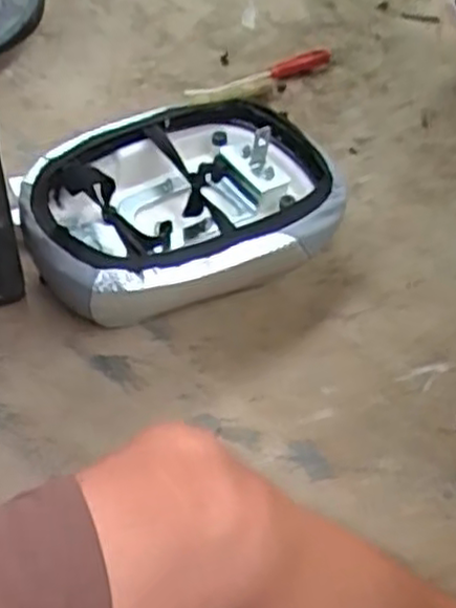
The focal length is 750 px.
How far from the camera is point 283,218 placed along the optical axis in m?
0.85

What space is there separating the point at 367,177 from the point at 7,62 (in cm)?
53.3

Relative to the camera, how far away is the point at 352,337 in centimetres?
87.8

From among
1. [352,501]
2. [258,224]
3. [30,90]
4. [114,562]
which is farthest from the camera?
[30,90]

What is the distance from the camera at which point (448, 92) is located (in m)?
1.18

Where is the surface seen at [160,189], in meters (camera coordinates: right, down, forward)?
(-0.083, -0.133, 0.915)

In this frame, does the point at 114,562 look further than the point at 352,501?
No

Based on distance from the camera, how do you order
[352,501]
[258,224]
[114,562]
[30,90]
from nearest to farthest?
[114,562]
[352,501]
[258,224]
[30,90]

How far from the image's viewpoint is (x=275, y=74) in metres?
1.14

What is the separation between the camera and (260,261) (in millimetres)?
824

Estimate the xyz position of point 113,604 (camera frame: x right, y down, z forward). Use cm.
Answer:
(-6.2, 16.4, 38.5)

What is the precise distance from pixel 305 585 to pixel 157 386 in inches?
15.31

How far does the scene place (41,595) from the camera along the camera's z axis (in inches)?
14.50

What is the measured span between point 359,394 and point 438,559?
193 mm

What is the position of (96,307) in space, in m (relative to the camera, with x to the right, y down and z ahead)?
(-0.139, 0.005, 0.784)

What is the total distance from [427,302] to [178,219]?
12.15 inches

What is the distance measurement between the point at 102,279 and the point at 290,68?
535mm

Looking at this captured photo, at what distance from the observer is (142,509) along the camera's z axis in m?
0.41

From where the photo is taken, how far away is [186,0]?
4.082 ft

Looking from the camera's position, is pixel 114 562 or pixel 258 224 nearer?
pixel 114 562

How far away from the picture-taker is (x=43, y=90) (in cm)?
106.0

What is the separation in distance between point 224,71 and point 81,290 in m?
0.53

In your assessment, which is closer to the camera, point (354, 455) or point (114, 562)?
point (114, 562)
